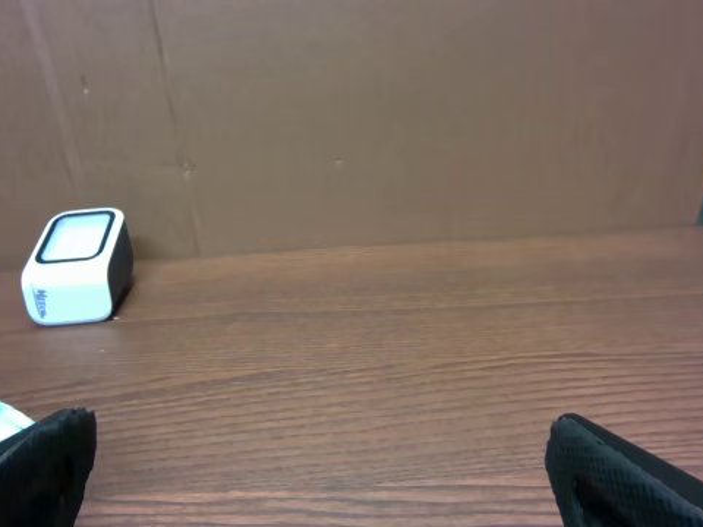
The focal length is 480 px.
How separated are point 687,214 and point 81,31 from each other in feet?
2.562

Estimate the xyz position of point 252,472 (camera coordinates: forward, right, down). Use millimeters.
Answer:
(309, -65, 137)

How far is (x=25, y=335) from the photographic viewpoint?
466 millimetres

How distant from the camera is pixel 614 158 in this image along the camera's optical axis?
0.607 metres

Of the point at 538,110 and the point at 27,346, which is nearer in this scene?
the point at 27,346

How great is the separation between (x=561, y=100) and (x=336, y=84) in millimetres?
266

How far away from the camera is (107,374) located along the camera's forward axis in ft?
1.334

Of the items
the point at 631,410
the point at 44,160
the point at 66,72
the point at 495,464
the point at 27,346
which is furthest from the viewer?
the point at 44,160

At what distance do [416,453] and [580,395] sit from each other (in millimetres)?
138

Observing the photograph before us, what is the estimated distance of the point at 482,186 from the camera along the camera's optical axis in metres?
0.613

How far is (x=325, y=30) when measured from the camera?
524 millimetres

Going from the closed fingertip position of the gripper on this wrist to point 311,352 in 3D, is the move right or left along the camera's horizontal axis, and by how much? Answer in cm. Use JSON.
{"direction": "left", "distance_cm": 3.1}

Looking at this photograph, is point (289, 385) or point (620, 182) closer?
point (289, 385)

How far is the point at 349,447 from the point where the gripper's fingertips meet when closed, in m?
0.249

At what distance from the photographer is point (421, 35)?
0.532 m

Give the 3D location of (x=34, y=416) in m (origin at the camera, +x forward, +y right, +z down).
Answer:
(0.359, -0.251, 0.121)

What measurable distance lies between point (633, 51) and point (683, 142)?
0.136m

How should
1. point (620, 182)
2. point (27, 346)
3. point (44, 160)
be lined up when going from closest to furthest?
point (27, 346) → point (44, 160) → point (620, 182)

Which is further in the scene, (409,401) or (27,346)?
(27,346)

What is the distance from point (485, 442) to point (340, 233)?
360mm

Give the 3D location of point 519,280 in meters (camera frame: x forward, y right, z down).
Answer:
(0.531, 0.182, 0.018)

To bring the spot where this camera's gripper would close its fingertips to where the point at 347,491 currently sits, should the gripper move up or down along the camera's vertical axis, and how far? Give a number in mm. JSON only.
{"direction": "down", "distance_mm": 107}

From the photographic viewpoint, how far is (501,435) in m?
0.333

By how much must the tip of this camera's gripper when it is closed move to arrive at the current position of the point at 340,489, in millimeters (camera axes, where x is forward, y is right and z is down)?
(201, -1, 107)

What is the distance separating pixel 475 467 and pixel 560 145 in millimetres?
435

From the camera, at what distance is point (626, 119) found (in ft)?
1.922

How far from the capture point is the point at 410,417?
349mm
